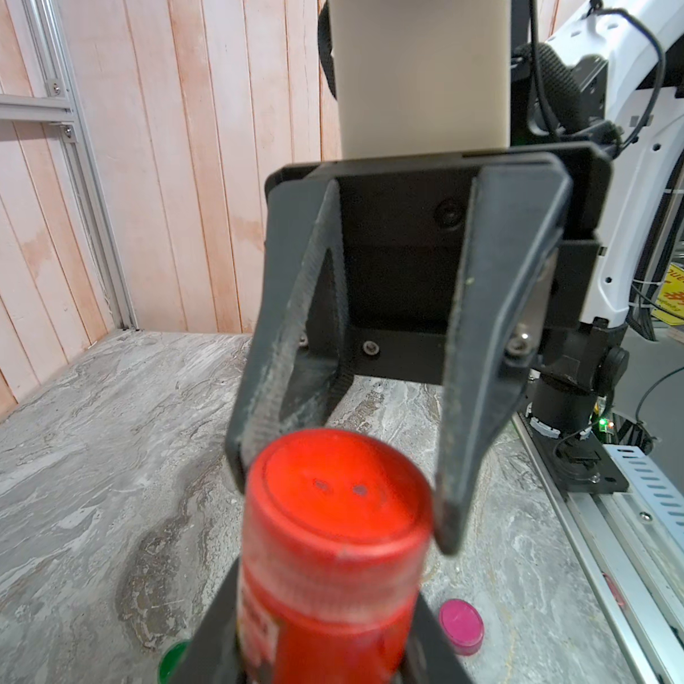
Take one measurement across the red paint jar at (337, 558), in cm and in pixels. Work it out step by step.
Physical span ≈ 2.9 cm
Edge pixels: (242, 552), (422, 565)
Span in the image = √((422 - 242)² + (565 - 552)²) = 180 px
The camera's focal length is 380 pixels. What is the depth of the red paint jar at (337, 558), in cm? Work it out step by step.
Distance from the camera = focal length × physical span / span in the image = 380 × 2.9 / 180 = 6.1 cm
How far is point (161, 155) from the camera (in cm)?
65.9
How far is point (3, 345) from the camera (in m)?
0.56
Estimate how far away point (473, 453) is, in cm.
6.1
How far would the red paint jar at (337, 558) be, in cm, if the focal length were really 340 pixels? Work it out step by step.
Distance from the camera = focal length × physical span / span in the image = 340 × 2.9 / 180 = 5.5 cm
